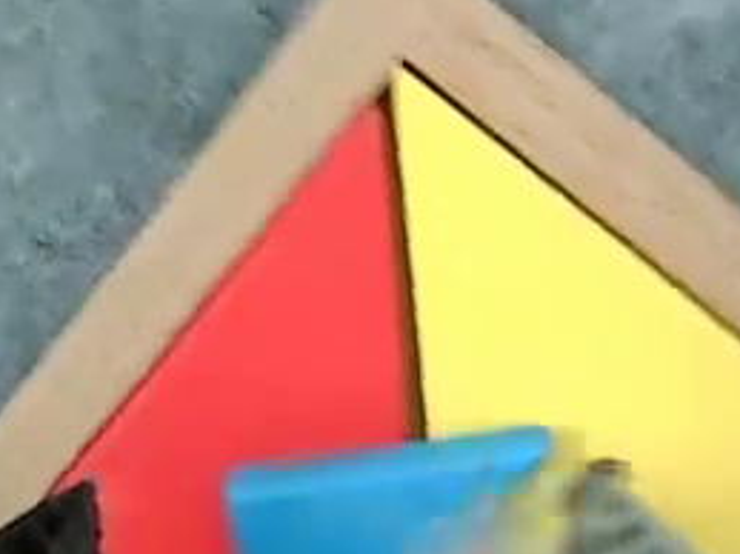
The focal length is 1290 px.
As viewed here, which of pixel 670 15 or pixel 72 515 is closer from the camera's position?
pixel 72 515

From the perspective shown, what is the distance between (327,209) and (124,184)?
0.03 metres

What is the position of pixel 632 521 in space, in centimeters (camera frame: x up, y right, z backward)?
(-2.2, 2.3, -11.9)

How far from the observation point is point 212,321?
13.8 centimetres

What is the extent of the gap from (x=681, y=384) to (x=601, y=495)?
21mm

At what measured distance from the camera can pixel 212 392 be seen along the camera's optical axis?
0.14 meters

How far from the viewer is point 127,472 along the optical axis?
0.466ft

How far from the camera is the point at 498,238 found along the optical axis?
0.14m

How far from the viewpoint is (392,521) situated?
0.14 m

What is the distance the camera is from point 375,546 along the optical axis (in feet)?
0.45

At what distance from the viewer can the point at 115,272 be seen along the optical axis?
0.14 m

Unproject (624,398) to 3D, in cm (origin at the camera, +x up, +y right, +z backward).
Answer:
(-1.3, 2.6, -13.9)

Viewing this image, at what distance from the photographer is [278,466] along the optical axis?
140 mm

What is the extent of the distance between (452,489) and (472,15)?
4.8cm

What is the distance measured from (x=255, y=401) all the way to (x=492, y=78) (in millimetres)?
42

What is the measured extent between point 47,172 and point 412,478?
0.175 feet

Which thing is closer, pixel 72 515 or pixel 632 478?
pixel 72 515

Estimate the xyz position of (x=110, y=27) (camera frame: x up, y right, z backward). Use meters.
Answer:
(0.028, -0.029, -0.141)

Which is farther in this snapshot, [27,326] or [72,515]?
[27,326]

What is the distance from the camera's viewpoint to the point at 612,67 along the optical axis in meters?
0.14
